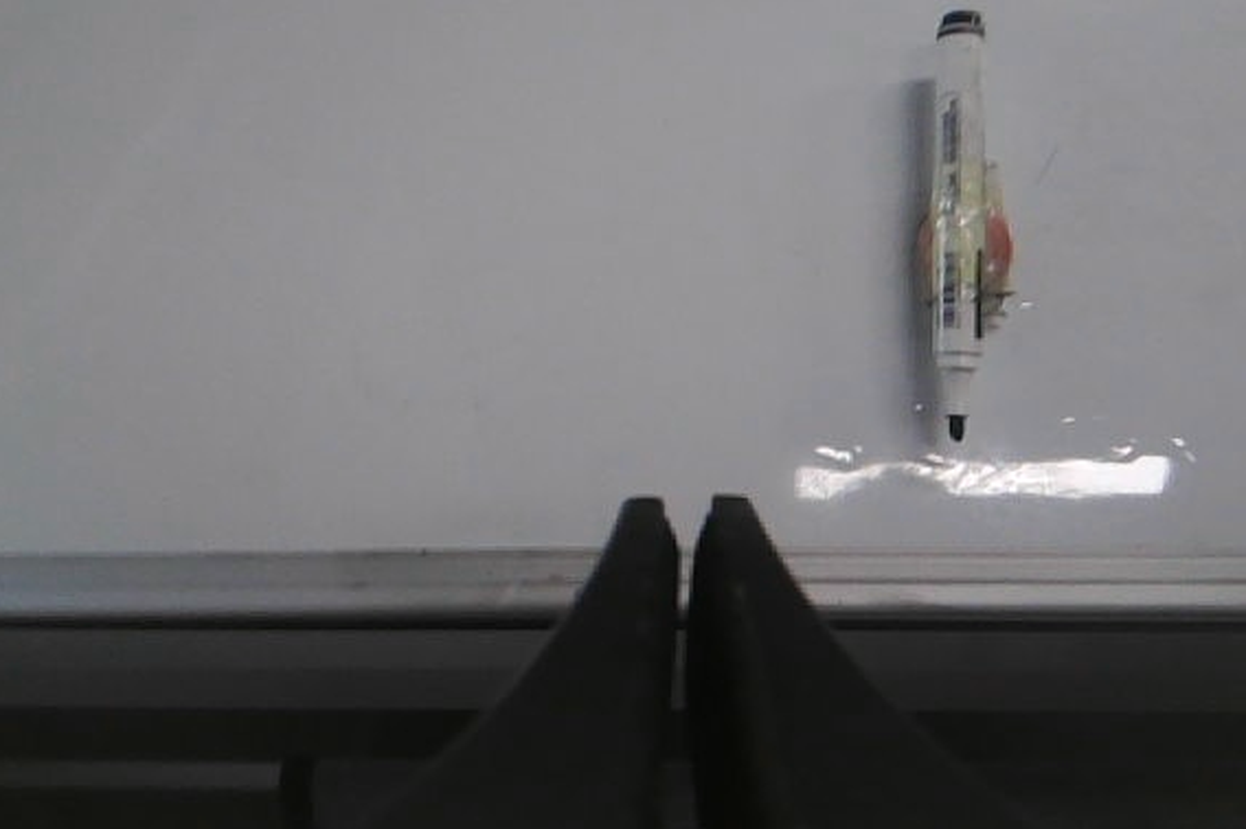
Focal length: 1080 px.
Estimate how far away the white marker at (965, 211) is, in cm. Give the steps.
Physical size ≈ 12.8 cm
Edges: (965, 12), (965, 417)
Apparent size = 417 − 12 = 405 px
Distance = focal length × physical size ÷ apparent size = 1080 × 12.8 ÷ 405 = 34.1 cm
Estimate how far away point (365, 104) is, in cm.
37.2
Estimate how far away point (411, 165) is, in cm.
36.7
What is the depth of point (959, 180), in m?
0.338
